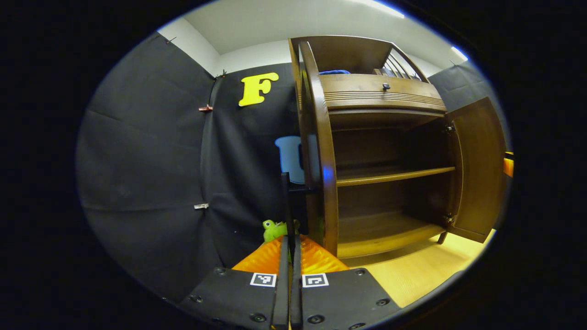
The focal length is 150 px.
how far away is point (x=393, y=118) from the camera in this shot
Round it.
around 38 cm
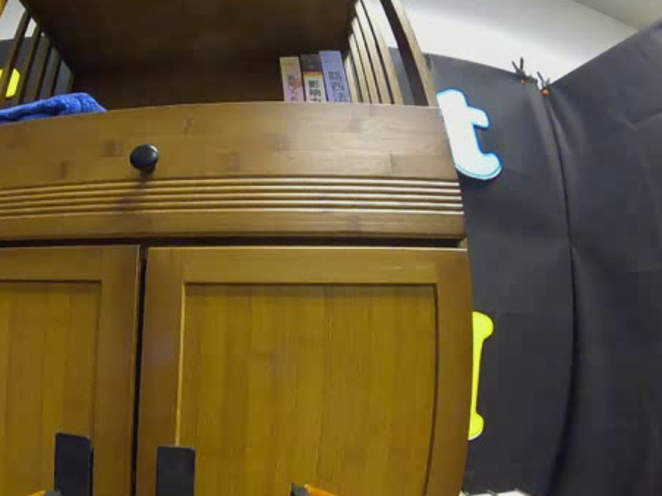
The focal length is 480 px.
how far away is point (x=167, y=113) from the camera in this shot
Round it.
around 42 cm
